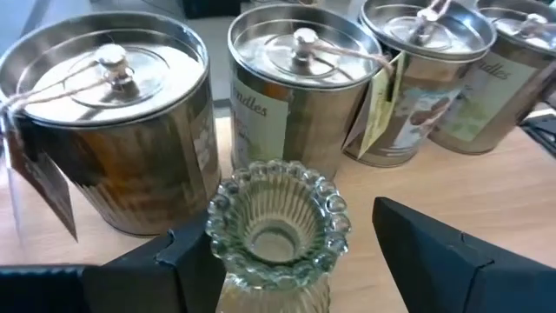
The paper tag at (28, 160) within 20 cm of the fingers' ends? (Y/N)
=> Y.
